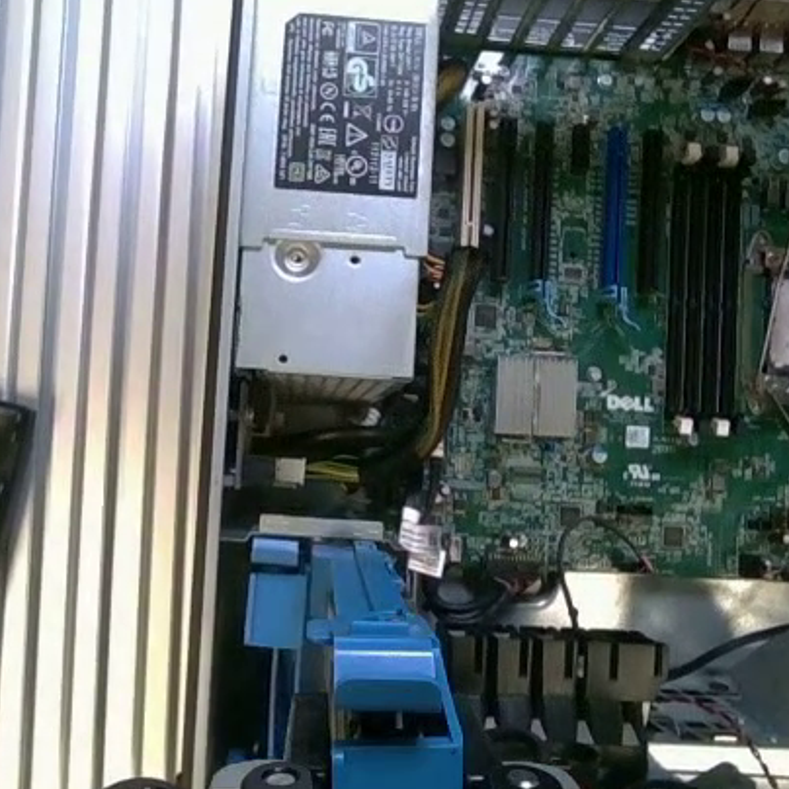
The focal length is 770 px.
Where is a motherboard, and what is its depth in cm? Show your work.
Pixel: (705, 344)
Opposite edges: (690, 59), (690, 575)
Size in pixels = 575 - 59 = 516 px
Actual size ≈ 28.5 cm
Distance = focal length * actual size / size in pixels = 770 * 28.5 / 516 = 42.5 cm
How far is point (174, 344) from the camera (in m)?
0.434
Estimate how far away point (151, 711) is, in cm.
42.6
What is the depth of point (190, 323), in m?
0.435
